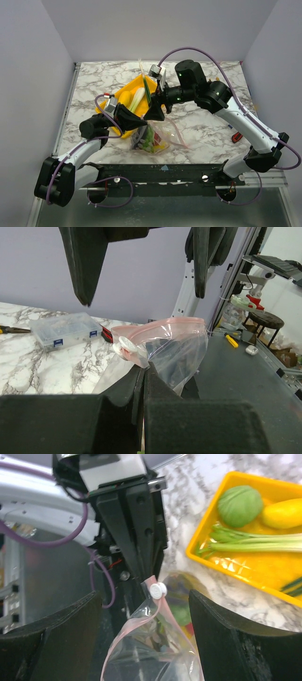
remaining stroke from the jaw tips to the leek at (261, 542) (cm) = 24.0
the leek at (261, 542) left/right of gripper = right
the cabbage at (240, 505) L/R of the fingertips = right
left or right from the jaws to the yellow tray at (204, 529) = right
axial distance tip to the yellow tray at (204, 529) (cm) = 29.6
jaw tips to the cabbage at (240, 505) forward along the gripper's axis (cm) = 29.0
